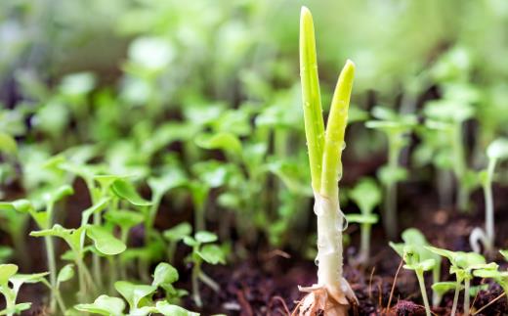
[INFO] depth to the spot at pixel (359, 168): 27 cm.
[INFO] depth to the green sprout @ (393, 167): 23 cm.
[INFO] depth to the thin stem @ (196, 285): 20 cm.
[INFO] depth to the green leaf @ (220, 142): 21 cm.
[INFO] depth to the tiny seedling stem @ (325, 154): 17 cm.
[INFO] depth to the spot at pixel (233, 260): 22 cm.
